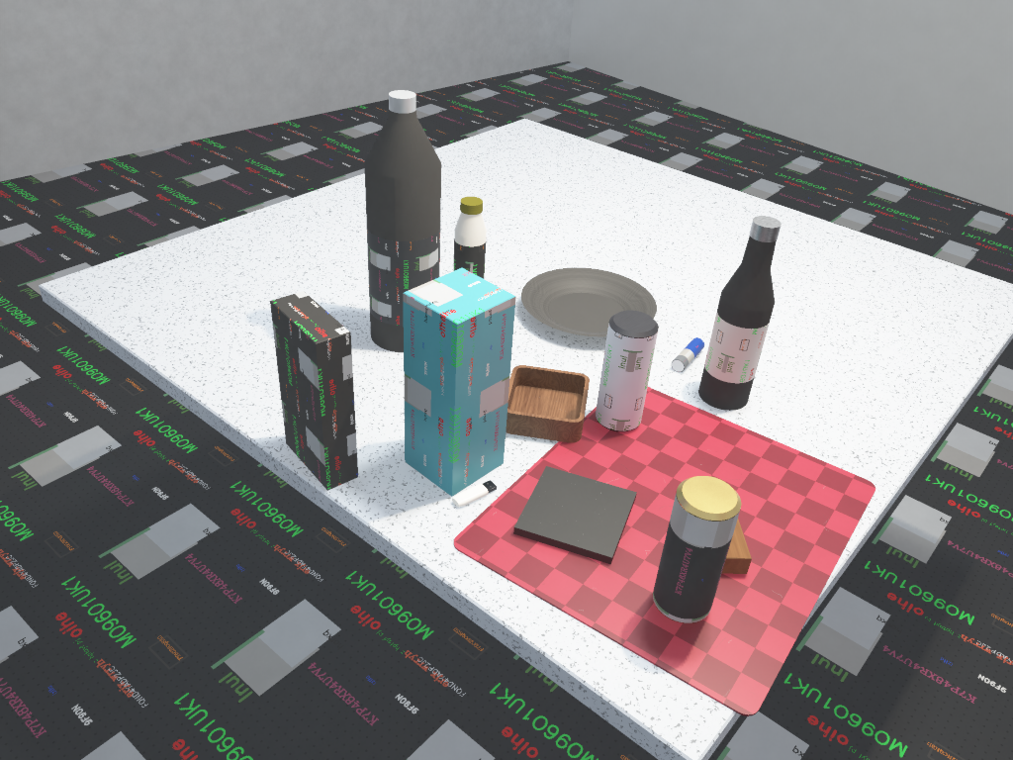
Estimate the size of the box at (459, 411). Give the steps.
Actual size ≈ 22.6 cm
Edges: (459, 269), (459, 491)
Apparent size = 491 - 269 = 222 px
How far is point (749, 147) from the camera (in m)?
3.964
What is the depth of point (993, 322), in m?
1.252
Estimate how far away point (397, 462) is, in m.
0.928
